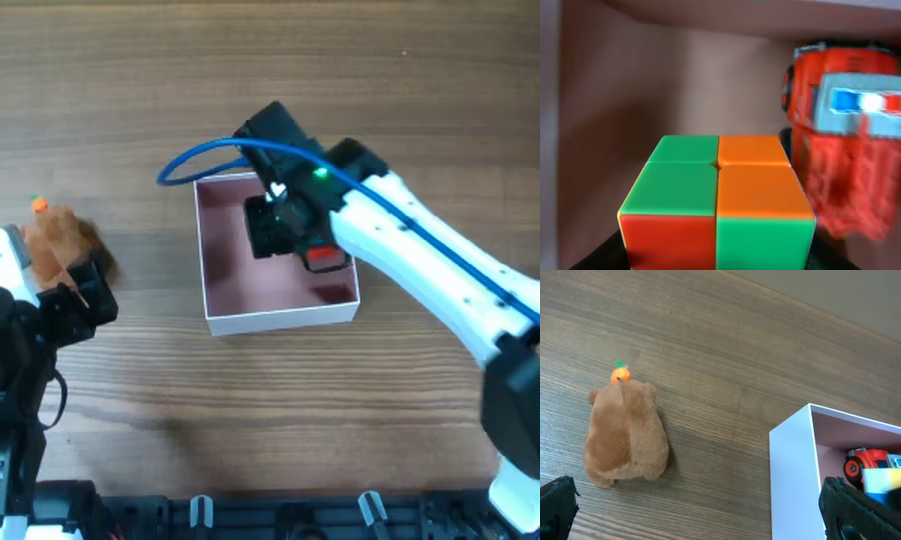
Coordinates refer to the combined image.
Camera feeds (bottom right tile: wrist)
* **grip width for the brown plush toy @ (x=624, y=434):** 7 cm
* **camera-to-brown plush toy @ (x=624, y=434) distance:** 22 cm
